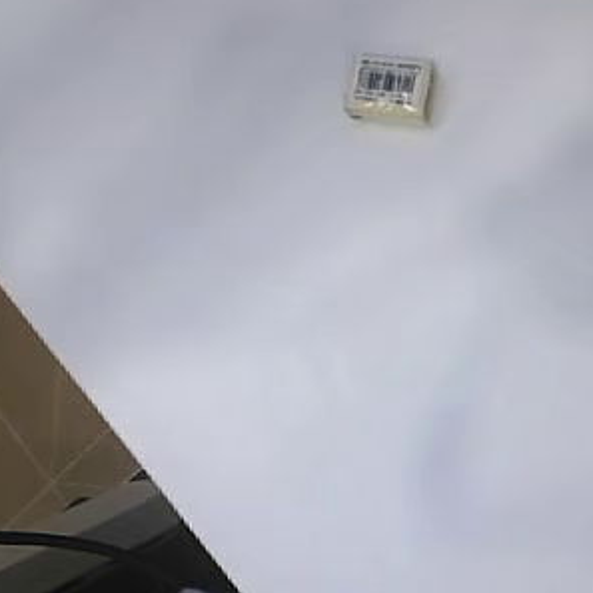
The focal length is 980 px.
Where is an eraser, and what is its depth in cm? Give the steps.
Pixel: (392, 84)
Opposite edges: (349, 85), (431, 93)
Size in pixels = sqrt((431 - 349)^2 + (93 - 85)^2) = 82 px
Real size: about 3.2 cm
Depth = focal length * real size / size in pixels = 980 * 3.2 / 82 = 38.2 cm
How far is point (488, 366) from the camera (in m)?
0.370
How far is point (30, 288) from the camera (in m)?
0.423
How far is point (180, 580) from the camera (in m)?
0.773
